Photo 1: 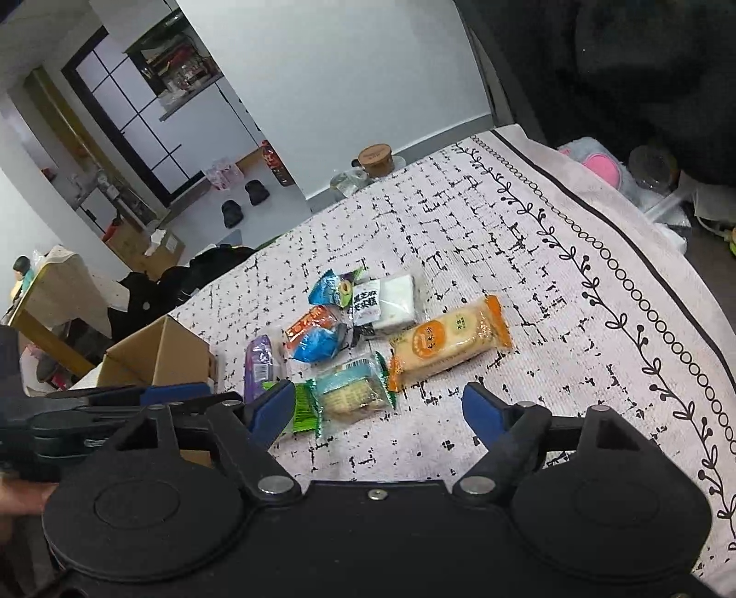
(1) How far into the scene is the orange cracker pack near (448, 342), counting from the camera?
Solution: roughly 25.4 cm
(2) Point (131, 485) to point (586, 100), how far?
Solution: roughly 42.2 cm
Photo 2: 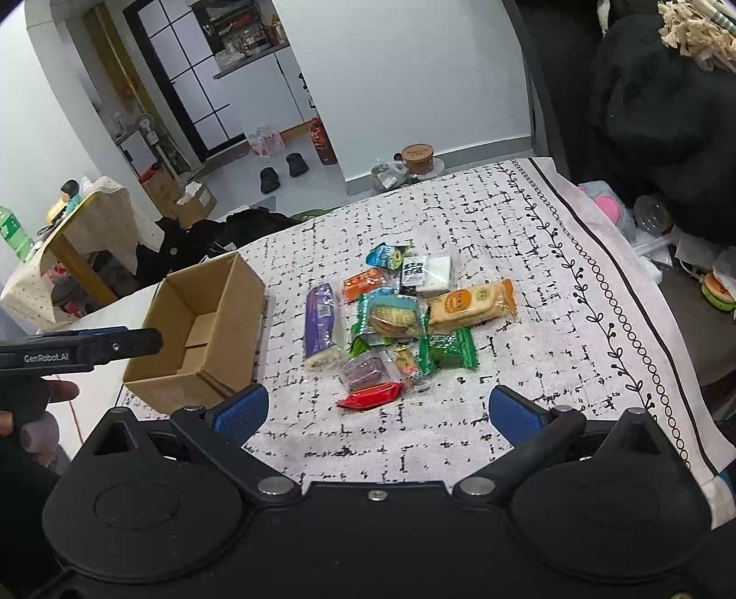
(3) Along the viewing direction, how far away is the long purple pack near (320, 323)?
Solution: roughly 40.7 cm
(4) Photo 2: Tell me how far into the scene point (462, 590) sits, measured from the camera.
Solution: roughly 3.3 cm
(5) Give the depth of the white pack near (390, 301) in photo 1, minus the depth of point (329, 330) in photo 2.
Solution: -8.8 cm
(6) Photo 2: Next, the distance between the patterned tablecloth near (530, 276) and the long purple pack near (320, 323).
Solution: roughly 25.7 cm
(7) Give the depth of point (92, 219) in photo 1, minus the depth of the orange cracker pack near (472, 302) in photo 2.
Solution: 159.3 cm
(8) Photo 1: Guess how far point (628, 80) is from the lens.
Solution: roughly 19.0 cm
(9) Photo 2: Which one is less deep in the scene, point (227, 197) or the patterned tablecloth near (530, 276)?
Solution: the patterned tablecloth near (530, 276)
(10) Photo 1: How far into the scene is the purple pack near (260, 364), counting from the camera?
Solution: roughly 33.1 cm
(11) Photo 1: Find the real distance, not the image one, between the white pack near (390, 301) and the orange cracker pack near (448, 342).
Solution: roughly 7.7 cm
